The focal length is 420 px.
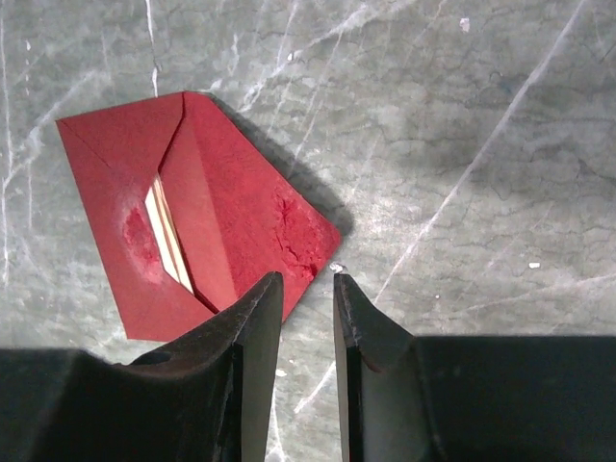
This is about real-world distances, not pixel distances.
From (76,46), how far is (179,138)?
8.6 cm

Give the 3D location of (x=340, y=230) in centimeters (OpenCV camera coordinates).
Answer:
(1.7, 0.0, 22.1)

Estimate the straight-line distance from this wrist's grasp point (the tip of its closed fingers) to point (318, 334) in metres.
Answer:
0.114

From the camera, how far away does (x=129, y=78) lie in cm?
24.4

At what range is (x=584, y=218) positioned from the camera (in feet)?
0.557

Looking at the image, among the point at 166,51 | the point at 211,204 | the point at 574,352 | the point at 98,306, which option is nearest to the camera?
the point at 574,352

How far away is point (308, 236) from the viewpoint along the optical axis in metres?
0.214

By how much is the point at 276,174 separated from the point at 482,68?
105mm

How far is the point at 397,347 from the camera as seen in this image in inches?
3.10

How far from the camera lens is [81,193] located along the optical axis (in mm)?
293

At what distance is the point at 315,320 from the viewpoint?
0.251m

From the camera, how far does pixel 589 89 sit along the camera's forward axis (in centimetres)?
15.4

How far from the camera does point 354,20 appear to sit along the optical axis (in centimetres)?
18.1

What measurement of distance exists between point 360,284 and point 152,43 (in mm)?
173

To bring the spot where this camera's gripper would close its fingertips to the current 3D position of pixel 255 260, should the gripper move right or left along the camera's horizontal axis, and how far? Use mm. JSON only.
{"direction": "left", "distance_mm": 30}

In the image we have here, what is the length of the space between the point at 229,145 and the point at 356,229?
8.2cm

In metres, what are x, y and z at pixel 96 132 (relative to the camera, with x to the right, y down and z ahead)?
(-0.133, -0.062, 0.267)

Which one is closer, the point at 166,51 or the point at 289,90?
the point at 289,90

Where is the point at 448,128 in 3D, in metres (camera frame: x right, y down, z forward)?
(0.061, -0.045, 0.180)

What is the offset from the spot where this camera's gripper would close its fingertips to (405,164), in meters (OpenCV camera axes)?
(0.046, -0.049, 0.044)

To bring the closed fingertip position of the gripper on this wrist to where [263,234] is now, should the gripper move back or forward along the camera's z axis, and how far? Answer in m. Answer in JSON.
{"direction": "forward", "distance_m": 0.082}

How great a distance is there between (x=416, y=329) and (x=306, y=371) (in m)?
0.083

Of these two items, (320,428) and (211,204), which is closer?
(211,204)

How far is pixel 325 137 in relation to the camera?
0.675ft

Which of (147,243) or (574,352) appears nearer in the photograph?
(574,352)

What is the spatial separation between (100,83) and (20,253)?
191mm

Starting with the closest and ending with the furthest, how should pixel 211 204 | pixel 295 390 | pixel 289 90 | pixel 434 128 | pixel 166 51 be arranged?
1. pixel 434 128
2. pixel 289 90
3. pixel 166 51
4. pixel 211 204
5. pixel 295 390
